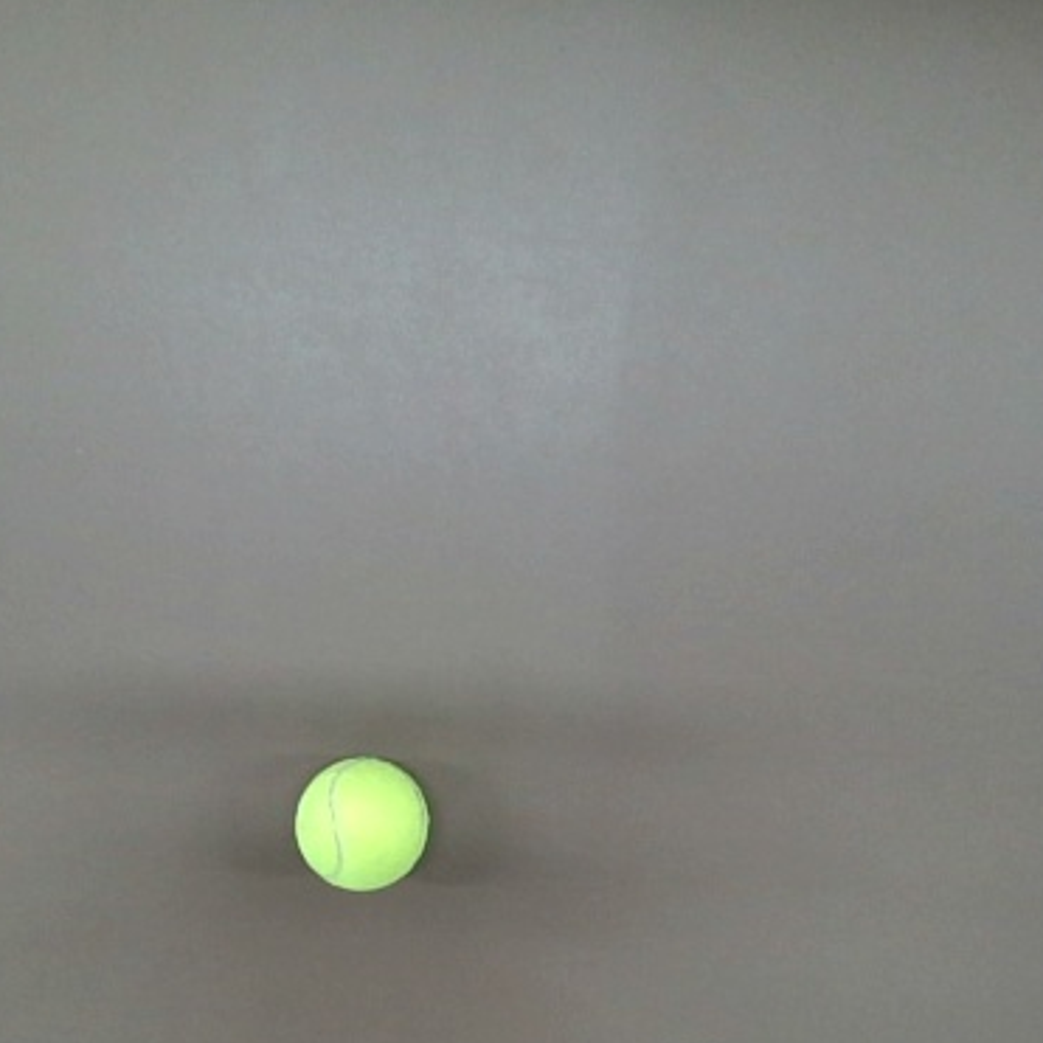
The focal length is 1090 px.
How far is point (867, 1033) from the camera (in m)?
0.60
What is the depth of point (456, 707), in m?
0.57
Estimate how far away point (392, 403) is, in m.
0.54
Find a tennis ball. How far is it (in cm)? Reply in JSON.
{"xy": [364, 825], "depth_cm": 50.3}
